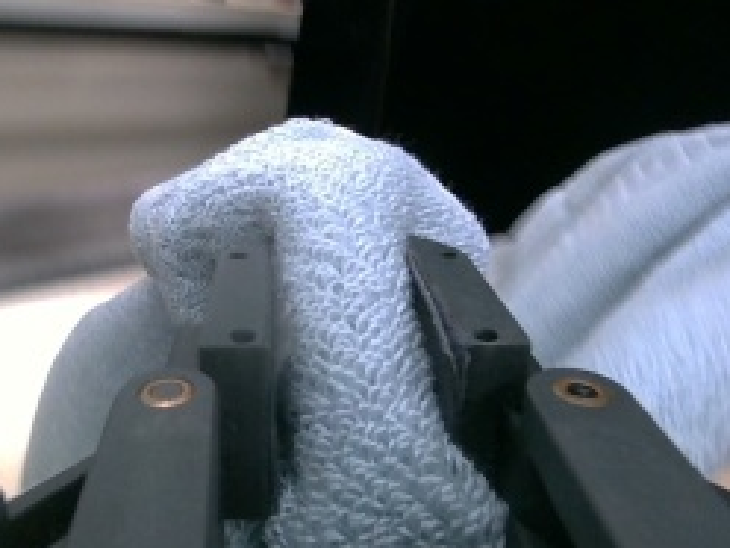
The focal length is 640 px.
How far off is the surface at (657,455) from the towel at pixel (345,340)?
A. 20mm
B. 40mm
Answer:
B.
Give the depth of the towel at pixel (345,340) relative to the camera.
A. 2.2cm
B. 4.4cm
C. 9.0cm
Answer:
C.
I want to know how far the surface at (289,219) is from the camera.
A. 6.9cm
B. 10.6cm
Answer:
B.
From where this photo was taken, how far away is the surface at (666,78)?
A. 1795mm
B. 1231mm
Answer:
B.
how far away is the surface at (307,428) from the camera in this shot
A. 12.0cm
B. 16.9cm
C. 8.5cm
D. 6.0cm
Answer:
C.
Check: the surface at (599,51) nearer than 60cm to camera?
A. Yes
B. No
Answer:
B.
